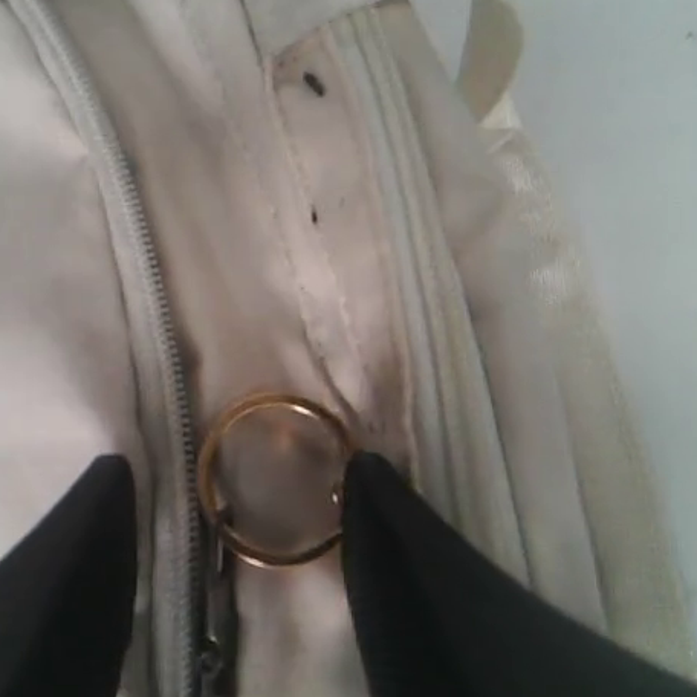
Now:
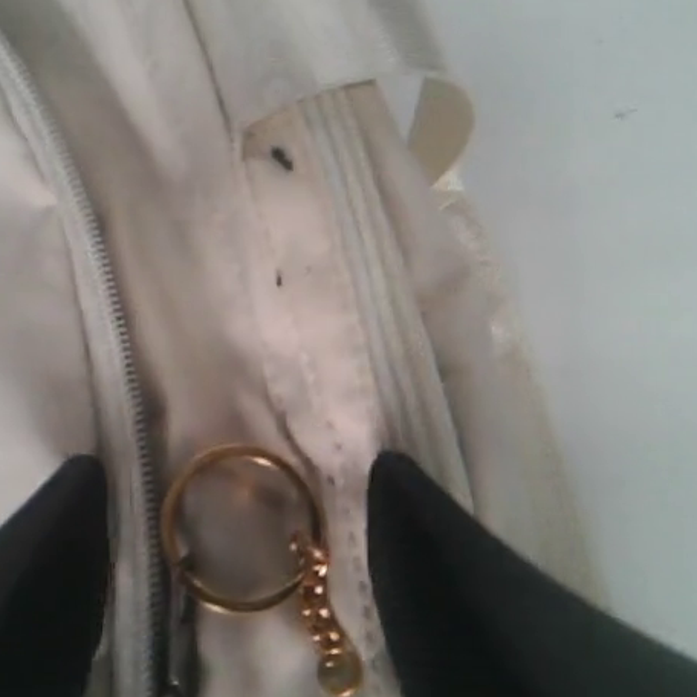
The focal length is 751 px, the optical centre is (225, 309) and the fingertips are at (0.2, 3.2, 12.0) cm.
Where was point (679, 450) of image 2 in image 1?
out of view
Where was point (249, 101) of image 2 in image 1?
[280, 26]
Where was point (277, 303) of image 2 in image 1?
[313, 241]
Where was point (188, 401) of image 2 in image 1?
[225, 346]
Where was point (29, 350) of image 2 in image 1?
[67, 309]
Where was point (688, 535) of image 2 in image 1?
out of view
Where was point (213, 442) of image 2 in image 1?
[250, 389]
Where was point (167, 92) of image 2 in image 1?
[198, 24]
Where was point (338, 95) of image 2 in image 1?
[370, 13]
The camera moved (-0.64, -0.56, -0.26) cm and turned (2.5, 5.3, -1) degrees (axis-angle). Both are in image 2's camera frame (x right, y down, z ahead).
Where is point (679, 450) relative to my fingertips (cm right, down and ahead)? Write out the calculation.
In image 1: out of view, so can't triangulate
Estimated depth ≈ 21.2 cm
Right of the camera ≈ 12.6 cm
Down from the camera ≈ 3.9 cm
From the fingertips = (right, down, depth) - fingertips = (12.6, 3.9, 21.2) - (0.2, 3.2, 12.0) = (12.4, 0.7, 9.2) cm
Is that point where the fingertips would close? no
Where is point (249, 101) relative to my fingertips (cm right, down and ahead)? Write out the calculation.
In image 1: (280, 26)
Lens distortion: small
Without the rotation = (280, 26) rotated by (-2.5, -5.3, 1) degrees = (215, 64)
Disparity in y = 64 - 101 = -37 px
Pixels from centre = 64 - 309 = -245 px
Depth = (focal length × move down - pixels from centre × move ahead) / disparity = (751 × (-0.56) - (-245) × (-0.26)) / (-37) = (-420.56 - 63.7) / (-37) = -484.26 / (-37) = 13.1 cm
Right of the camera = (x - centre x) × depth / focal length = (249 - 225) × 13.1 / 751 = 0.4 cm
Down from the camera = (y - centre y) × depth / focal length = (101 - 309) × 13.1 / 751 = -3.6 cm
From the fingertips = (right, down, depth) - fingertips = (0.4, -3.6, 13.1) - (0.2, 3.2, 12.0) = (0.2, -6.8, 1.1) cm
Is that point where the fingertips would close? no
